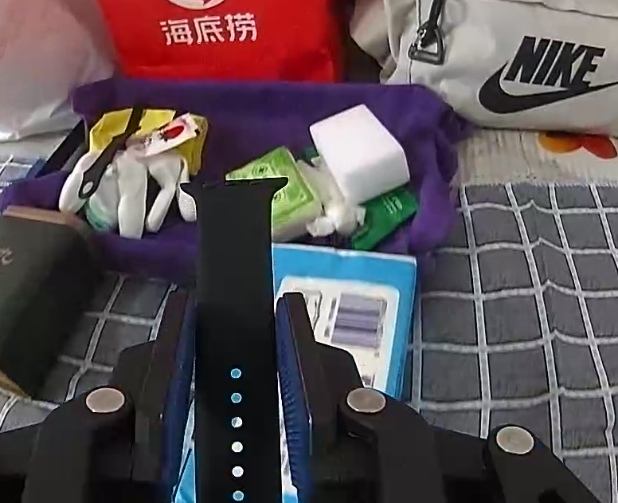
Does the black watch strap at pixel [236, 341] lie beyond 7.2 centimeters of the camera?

yes

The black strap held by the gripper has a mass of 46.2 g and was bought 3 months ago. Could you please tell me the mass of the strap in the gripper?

The strap has a mass of 46.2 g.

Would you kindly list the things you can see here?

I can see a black strap, gripper jaws, a purple container with small items, a white block, green packets, a blue and white package, a dark box, a red bag, a Nike bag, a whitish plastic bag and a checked cloth.

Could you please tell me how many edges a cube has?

Twelve edges.

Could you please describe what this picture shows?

A gripper holds a black strap with a row of holes above a checked cloth, with a purple container of small items and several bags behind it.

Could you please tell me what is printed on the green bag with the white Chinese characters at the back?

That bag is actually red, and its white characters read 海底捞.

